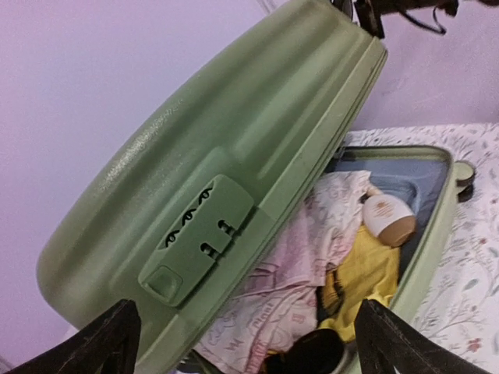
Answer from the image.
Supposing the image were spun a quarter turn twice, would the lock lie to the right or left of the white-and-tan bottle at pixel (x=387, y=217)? right
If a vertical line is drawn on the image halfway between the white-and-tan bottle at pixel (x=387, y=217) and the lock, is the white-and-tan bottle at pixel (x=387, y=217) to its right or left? right
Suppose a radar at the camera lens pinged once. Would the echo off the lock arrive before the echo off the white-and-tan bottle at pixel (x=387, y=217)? yes
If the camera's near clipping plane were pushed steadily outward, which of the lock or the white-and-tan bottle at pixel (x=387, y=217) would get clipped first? the lock
